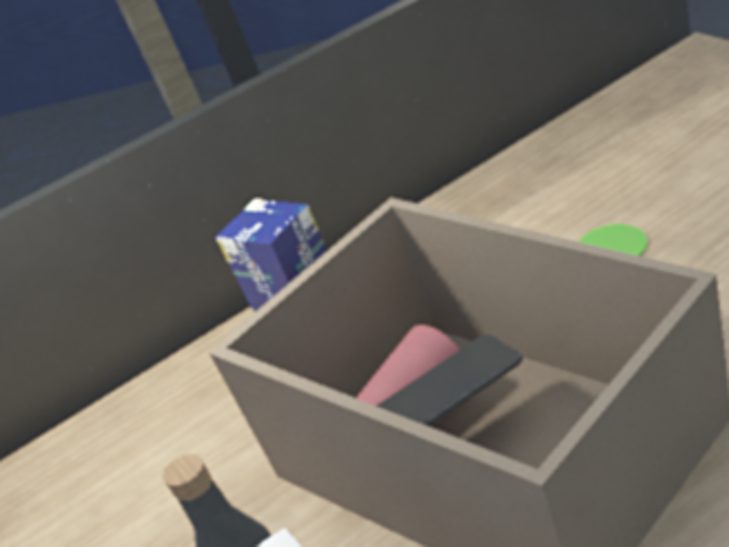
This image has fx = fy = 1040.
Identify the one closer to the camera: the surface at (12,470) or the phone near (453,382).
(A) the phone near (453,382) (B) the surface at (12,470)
A
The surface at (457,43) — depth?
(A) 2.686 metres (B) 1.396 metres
B
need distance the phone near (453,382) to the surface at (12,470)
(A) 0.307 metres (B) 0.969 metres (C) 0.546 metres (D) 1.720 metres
C
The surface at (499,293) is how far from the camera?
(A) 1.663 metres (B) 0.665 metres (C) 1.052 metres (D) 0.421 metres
C
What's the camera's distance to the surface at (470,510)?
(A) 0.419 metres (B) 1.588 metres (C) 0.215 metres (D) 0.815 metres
D
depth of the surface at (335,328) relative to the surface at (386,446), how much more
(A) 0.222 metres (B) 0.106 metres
A
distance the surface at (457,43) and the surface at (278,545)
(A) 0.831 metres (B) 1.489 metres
A
